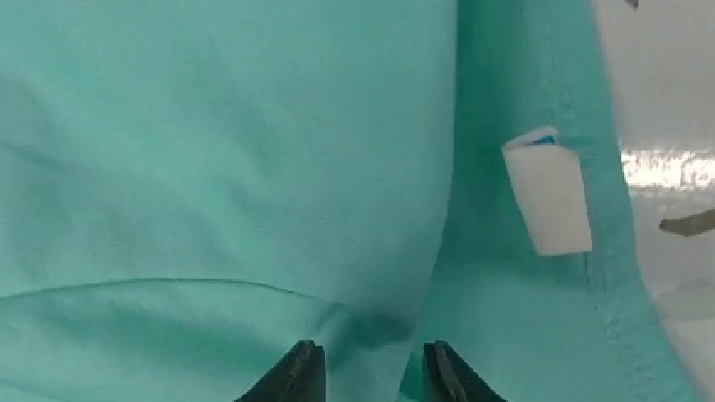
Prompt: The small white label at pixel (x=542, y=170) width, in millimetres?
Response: 15 millimetres

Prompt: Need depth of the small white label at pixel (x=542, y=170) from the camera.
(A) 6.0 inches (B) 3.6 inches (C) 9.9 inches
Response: A

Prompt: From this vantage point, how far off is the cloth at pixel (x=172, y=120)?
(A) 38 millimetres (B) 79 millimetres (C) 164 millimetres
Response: C

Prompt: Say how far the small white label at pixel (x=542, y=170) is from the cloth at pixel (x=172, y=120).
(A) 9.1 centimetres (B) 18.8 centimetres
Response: A

